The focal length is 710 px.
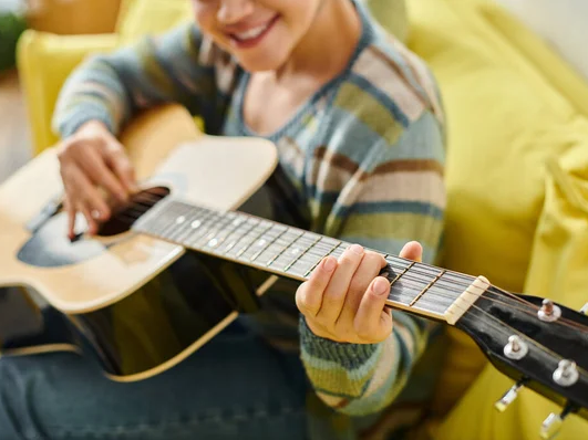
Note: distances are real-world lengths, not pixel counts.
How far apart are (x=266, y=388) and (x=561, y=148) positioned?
0.51m

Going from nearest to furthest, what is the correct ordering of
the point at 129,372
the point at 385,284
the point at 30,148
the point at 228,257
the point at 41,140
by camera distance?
the point at 385,284
the point at 228,257
the point at 129,372
the point at 41,140
the point at 30,148

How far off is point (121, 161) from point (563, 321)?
0.70 metres

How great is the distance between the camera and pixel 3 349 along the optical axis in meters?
1.07

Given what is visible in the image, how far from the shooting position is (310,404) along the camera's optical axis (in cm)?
95

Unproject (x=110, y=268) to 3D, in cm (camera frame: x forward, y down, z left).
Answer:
(88, 6, 23)

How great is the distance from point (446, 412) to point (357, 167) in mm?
410

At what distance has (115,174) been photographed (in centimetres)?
103

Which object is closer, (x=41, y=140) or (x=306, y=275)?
(x=306, y=275)

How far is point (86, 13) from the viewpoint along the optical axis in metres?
2.36

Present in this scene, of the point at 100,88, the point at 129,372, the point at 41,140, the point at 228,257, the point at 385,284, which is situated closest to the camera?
the point at 385,284

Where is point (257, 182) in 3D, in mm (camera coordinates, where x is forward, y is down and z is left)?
(886, -46, 46)

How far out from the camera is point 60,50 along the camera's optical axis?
1.38 m

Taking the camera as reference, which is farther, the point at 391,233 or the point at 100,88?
the point at 100,88

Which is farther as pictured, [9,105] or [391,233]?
[9,105]

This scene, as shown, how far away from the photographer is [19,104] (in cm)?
239

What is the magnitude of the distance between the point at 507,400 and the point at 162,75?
88cm

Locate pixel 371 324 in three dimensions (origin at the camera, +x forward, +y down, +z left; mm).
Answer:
(592, 87, -65)

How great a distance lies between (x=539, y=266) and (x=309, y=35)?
40 centimetres

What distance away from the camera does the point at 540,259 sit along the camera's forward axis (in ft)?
2.72

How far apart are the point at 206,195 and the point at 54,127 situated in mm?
416

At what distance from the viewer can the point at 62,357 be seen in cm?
104

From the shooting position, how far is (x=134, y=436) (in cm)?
95
